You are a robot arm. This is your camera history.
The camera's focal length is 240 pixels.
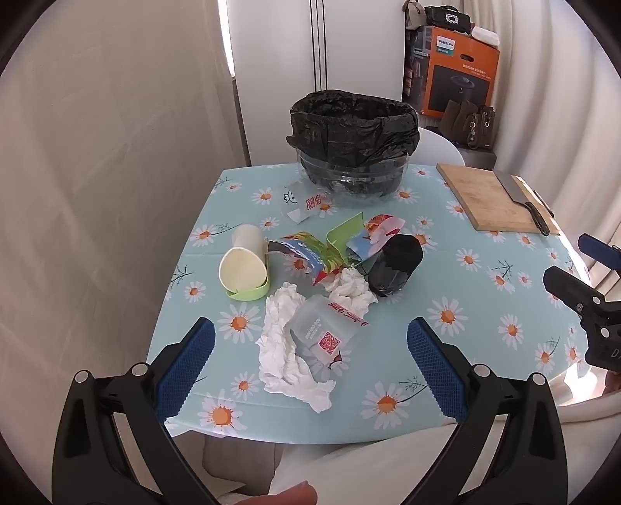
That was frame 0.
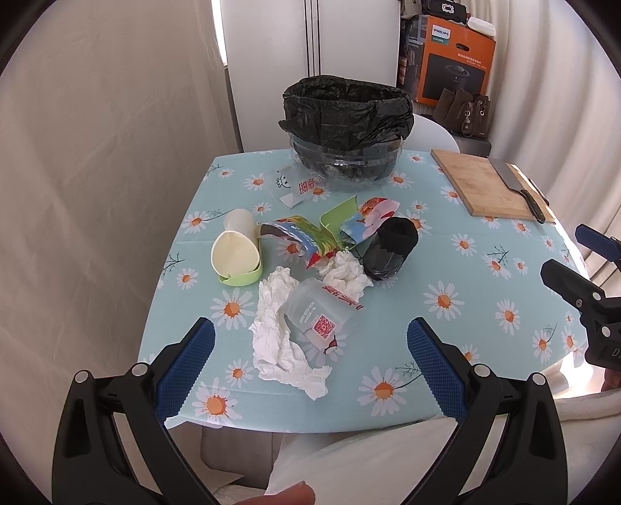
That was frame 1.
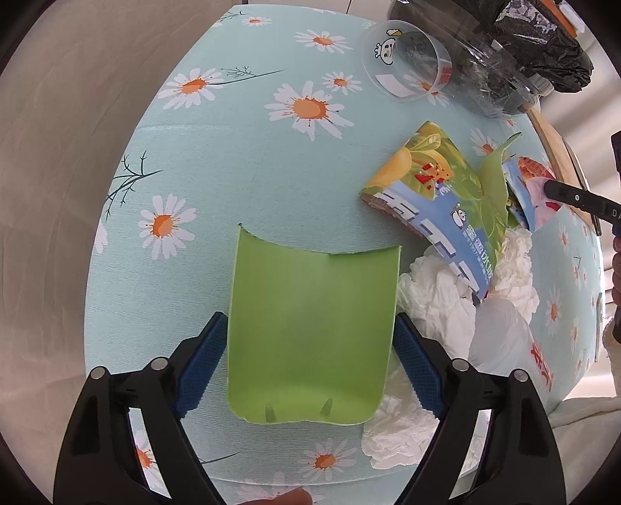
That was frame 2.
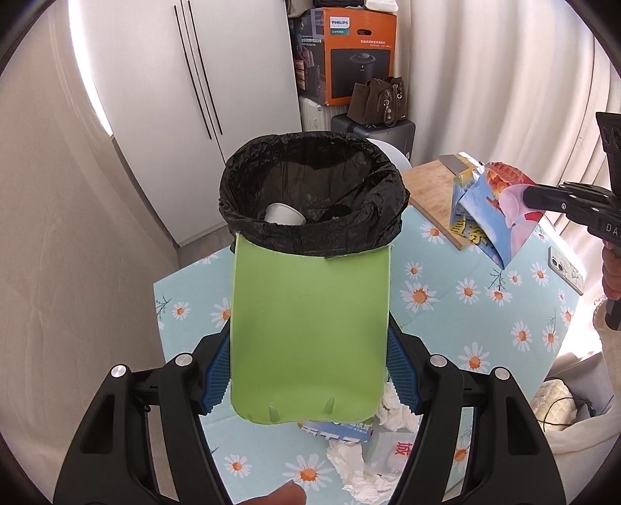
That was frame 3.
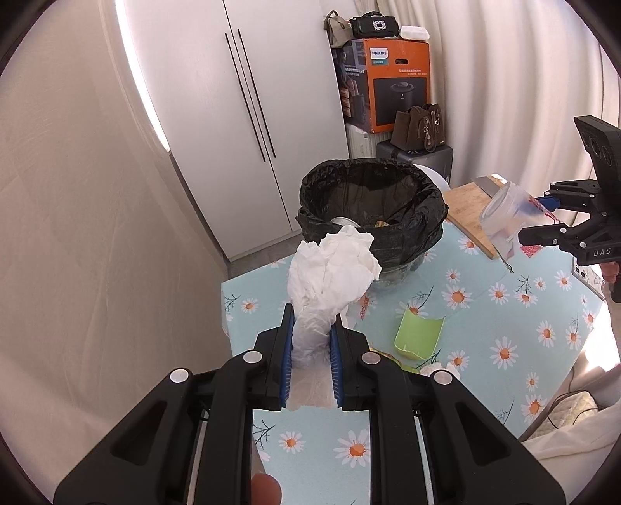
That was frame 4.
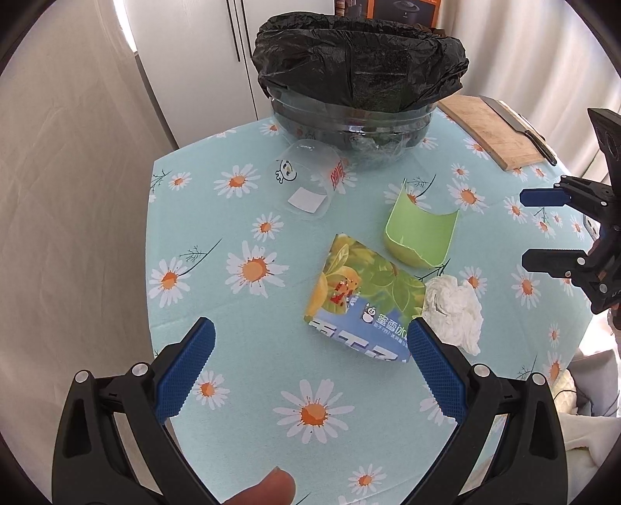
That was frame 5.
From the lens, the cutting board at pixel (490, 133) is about 34.3 centimetres away.
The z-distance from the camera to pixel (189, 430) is 16.6 centimetres.
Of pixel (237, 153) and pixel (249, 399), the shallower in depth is pixel (249, 399).
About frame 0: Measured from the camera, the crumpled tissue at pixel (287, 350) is 26.3 centimetres away.
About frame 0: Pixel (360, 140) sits 32.7 centimetres from the camera.
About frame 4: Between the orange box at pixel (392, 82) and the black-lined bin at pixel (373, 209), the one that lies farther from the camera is the orange box.
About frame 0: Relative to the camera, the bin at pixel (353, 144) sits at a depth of 33.2 centimetres.
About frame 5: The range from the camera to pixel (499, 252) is 24.1 centimetres.
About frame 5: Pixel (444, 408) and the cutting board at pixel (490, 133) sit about 52.4 centimetres from each other.
